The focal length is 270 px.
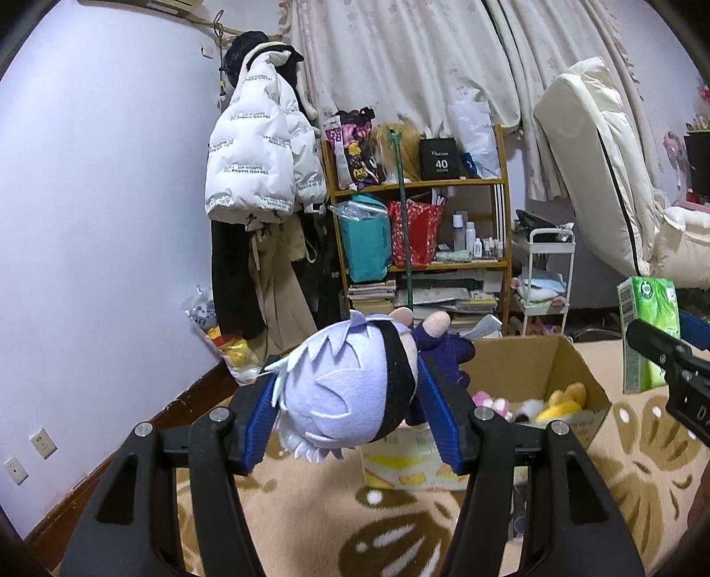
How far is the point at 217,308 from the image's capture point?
978mm

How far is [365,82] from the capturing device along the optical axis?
100.6cm

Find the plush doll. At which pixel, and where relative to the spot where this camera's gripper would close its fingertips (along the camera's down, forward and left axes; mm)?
(351, 391), offset (2, -37, 0)

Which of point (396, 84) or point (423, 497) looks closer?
point (423, 497)

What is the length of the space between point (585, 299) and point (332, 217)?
1.43m

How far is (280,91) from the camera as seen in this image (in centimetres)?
82.6

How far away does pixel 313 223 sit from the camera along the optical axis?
4.033ft

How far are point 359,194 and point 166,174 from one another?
2.716 feet

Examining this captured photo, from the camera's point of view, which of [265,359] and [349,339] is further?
[265,359]

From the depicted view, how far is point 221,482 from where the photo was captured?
0.05 m

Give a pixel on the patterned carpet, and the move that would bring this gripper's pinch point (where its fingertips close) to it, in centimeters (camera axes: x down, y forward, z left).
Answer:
(311, 511), offset (20.4, 9.1, 4.3)

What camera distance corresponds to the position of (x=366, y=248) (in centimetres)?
102.1

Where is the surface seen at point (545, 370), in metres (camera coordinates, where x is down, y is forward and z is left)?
(0.109, 0.289, -0.262)

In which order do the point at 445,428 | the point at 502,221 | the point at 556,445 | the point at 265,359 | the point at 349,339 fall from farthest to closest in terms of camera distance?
the point at 265,359, the point at 502,221, the point at 349,339, the point at 445,428, the point at 556,445

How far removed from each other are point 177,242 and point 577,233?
6.128 ft

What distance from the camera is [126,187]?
71.3 centimetres

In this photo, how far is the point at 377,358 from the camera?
3.96 inches

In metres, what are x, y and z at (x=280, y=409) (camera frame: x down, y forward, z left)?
(0.047, 0.098, 0.028)

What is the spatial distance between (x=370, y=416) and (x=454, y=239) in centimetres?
110.3
